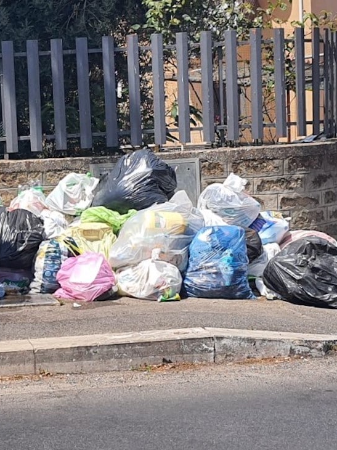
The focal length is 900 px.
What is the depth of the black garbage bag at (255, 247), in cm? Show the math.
Edge pixels: (248, 227), (252, 262)
Real size ≈ 30.2 cm
Size in pixels = √((252 - 248)² + (262 - 227)²) = 35 px
Distance = focal length · real size / size in pixels = 900 · 30.2 / 35 = 776.6 cm
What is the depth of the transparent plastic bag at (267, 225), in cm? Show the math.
Edge pixels: (281, 215), (261, 241)
Real size ≈ 30.8 cm
Size in pixels = √((281 - 261)² + (241 - 215)²) = 33 px
Distance = focal length · real size / size in pixels = 900 · 30.8 / 33 = 840.0 cm
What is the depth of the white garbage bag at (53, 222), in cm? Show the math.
Edge pixels: (47, 209), (47, 239)
Real size ≈ 26.9 cm
Size in pixels = 239 - 209 = 30 px
Distance = focal length · real size / size in pixels = 900 · 26.9 / 30 = 807.0 cm
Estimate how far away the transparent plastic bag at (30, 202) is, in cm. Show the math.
Edge pixels: (8, 206), (46, 206)
Real size ≈ 34.9 cm
Size in pixels = 46 - 8 = 38 px
Distance = focal length · real size / size in pixels = 900 · 34.9 / 38 = 826.6 cm
